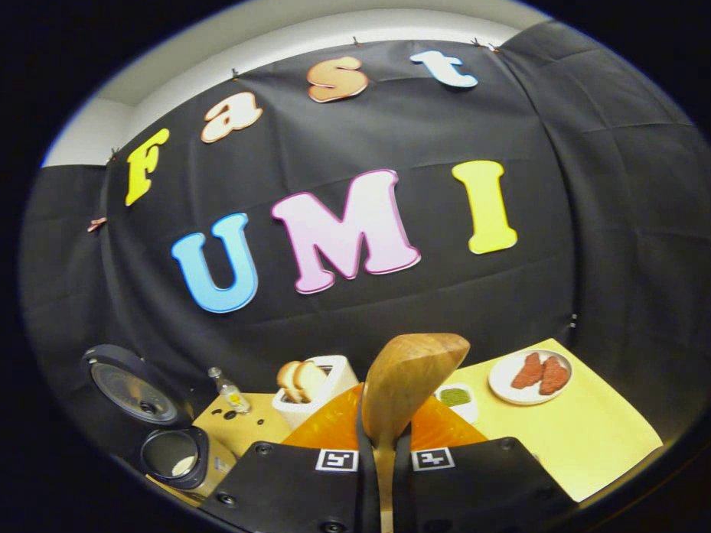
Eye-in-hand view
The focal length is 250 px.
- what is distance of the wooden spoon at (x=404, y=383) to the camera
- 75 mm
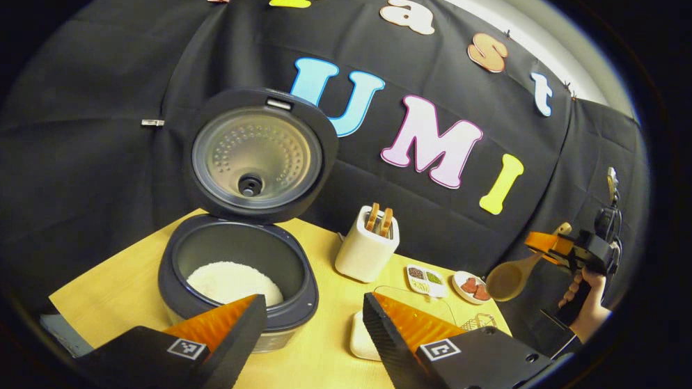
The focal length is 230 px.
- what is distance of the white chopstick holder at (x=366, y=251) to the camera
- 532 mm
